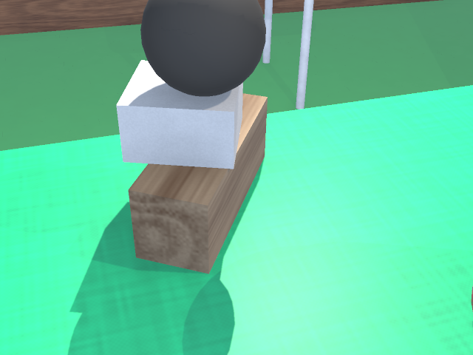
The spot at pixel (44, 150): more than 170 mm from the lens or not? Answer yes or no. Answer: Yes
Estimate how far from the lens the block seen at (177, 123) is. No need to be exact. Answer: 204 mm from the camera.
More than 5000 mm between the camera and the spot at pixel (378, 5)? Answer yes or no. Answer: No
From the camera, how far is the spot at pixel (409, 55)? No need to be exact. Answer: Somewhere near 2313 mm.
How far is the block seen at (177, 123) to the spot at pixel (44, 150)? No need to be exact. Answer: Around 105 mm.
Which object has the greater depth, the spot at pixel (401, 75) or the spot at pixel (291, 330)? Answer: The spot at pixel (401, 75).
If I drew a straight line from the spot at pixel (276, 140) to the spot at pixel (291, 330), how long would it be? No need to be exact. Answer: The distance is about 121 mm.
